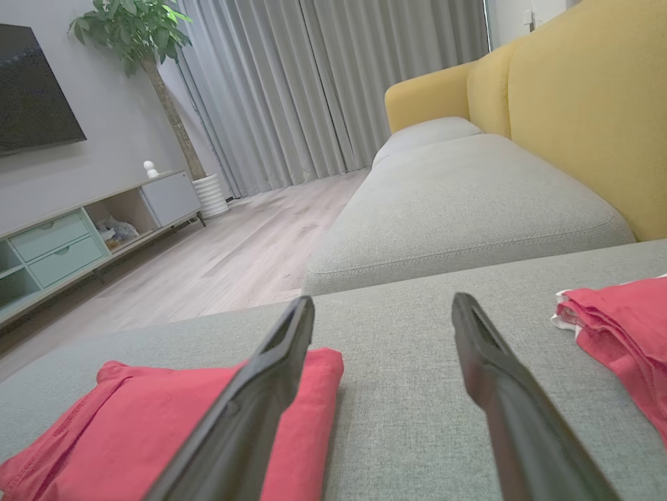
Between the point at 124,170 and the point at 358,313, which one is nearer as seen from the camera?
the point at 358,313

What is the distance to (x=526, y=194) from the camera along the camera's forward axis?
0.577m

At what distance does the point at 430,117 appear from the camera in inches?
100.00

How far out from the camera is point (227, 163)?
4.017 metres

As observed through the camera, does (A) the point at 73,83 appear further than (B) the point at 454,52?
No

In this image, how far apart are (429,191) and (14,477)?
2.302ft

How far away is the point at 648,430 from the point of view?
146mm

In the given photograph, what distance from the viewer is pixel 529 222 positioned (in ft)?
1.640

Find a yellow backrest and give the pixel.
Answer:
(663,104)

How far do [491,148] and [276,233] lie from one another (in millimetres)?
1498

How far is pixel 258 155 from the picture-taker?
12.785 ft

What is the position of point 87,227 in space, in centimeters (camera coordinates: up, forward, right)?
(12.5, 215.9, -141.6)

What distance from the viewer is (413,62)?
3202 millimetres

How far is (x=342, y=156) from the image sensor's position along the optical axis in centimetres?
368.8

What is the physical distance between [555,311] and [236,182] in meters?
4.106

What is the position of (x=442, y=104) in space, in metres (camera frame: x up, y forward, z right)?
(1.058, 2.469, 0.790)

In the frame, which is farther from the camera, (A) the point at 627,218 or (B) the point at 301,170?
(B) the point at 301,170

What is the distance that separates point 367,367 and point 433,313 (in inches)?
3.34
